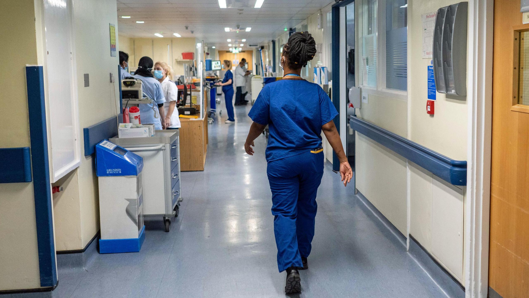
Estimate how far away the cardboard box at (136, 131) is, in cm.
375.2
